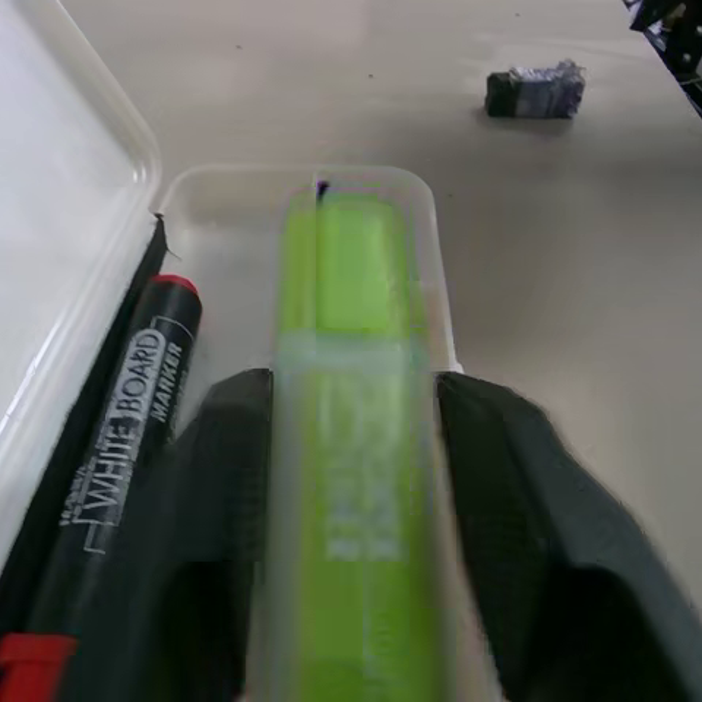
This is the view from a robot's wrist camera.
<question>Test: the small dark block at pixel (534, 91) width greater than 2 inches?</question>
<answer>nope</answer>
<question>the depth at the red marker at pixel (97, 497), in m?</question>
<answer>0.109</answer>
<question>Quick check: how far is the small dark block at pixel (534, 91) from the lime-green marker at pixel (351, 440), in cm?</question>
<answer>21.9</answer>
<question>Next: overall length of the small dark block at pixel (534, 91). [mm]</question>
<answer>41</answer>
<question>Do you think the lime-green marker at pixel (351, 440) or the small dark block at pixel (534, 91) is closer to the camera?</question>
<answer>lime-green marker</answer>
